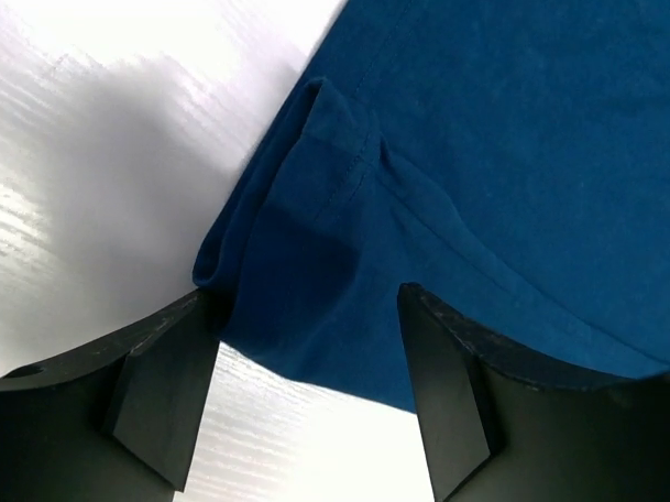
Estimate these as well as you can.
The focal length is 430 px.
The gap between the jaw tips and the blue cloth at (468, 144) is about 8.8 centimeters.
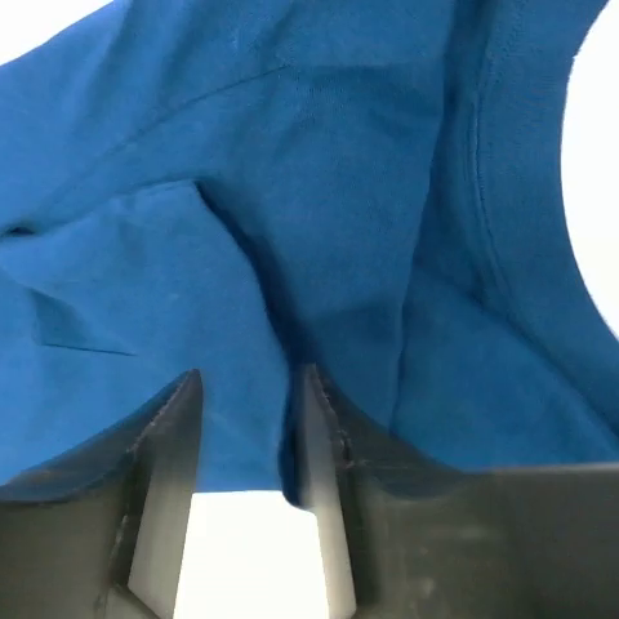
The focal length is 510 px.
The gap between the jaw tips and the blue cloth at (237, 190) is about 6.3 centimeters.
